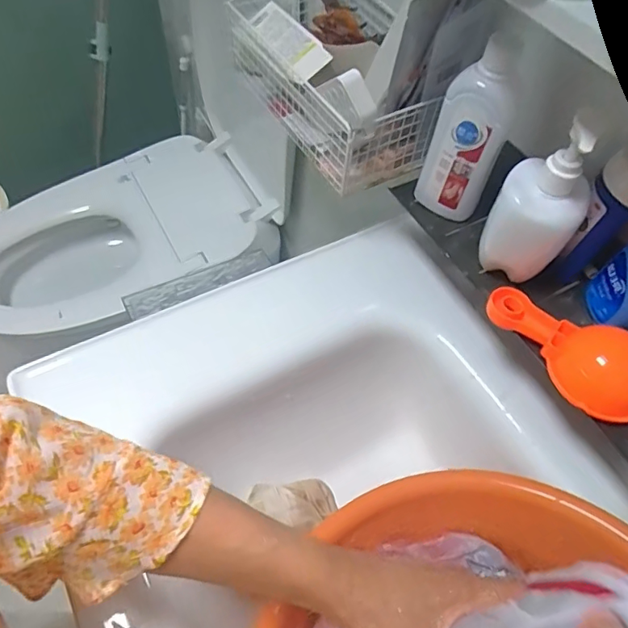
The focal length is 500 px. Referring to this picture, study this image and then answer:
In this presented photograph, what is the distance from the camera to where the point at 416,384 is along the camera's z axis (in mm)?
542

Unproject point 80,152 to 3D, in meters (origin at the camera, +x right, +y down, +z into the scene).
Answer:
(-0.718, -0.495, 1.548)

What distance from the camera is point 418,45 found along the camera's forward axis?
432mm

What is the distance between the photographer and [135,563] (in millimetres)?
281

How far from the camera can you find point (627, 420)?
377 millimetres

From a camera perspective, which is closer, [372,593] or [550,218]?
[372,593]

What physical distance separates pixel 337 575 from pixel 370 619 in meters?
0.028

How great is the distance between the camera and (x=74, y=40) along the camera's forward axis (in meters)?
1.070

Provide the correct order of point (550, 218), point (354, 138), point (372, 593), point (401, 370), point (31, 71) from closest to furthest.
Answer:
point (372, 593), point (550, 218), point (354, 138), point (401, 370), point (31, 71)

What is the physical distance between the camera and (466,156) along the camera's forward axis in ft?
1.393

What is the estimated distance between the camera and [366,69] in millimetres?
509

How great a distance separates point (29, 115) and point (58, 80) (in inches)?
8.13

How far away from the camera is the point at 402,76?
455mm

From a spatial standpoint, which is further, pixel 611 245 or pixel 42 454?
pixel 611 245

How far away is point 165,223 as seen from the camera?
1.297 m

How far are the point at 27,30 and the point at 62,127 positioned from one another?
16.71 inches

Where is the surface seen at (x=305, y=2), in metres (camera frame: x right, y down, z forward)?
(-0.011, -0.400, 0.645)

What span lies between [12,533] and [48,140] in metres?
1.501

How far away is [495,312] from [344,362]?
0.540 ft

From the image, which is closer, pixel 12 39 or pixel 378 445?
pixel 378 445

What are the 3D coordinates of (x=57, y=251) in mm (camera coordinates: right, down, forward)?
(-612, -149, 1203)

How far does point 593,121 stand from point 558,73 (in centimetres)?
12.1

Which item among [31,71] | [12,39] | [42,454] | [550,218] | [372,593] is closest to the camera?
[42,454]
